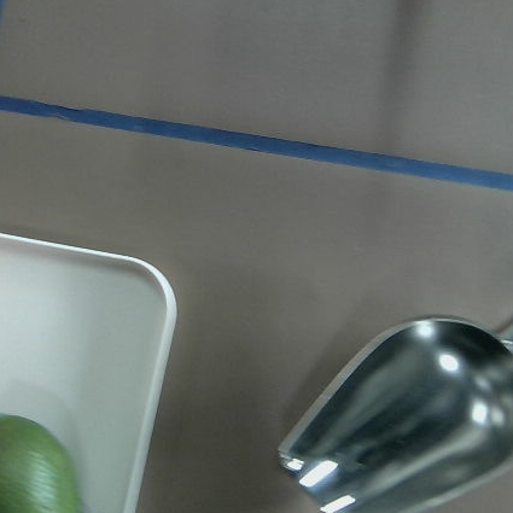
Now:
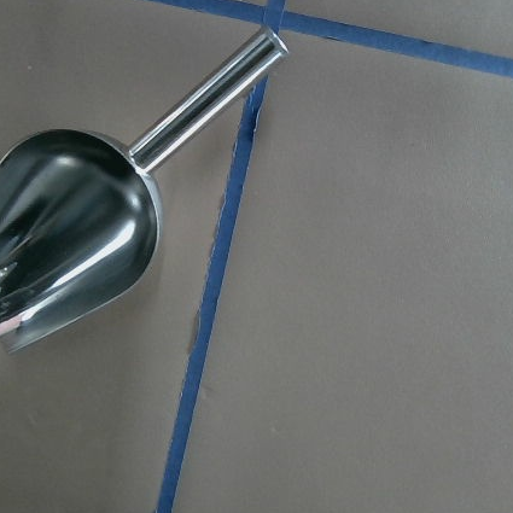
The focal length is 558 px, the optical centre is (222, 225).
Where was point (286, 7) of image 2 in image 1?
out of view
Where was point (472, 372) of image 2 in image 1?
out of view
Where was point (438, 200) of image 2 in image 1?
out of view
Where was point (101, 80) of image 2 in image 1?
[430, 259]
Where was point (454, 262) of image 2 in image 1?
out of view
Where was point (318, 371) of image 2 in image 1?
out of view
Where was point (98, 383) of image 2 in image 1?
out of view
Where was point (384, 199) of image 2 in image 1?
out of view
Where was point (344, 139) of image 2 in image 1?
out of view
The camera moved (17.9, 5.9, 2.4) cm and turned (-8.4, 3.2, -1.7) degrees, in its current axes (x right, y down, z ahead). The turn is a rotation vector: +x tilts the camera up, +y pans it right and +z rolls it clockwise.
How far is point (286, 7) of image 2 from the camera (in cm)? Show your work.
Same point in image 1: out of view, so can't triangulate
Depth by eye ≈ 31.8 cm
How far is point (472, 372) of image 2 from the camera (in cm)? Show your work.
Same point in image 1: out of view, so can't triangulate
Depth by eye ≈ 34.0 cm
